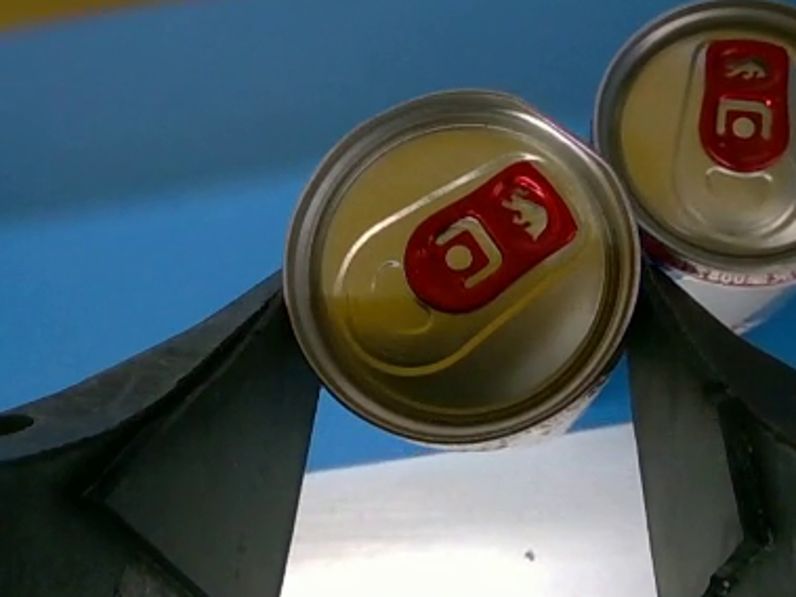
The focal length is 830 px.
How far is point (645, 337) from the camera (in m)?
0.124
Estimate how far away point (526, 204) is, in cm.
12.6
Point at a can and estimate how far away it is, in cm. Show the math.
Pixel: (461, 272)
Opposite edges: (312, 181), (615, 362)
Size in pixels = √((615 - 312)² + (362 - 181)²) = 353 px
Actual size ≈ 5.4 cm
Depth = focal length × actual size / size in pixels = 830 × 5.4 / 353 = 12.7 cm
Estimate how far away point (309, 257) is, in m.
0.127
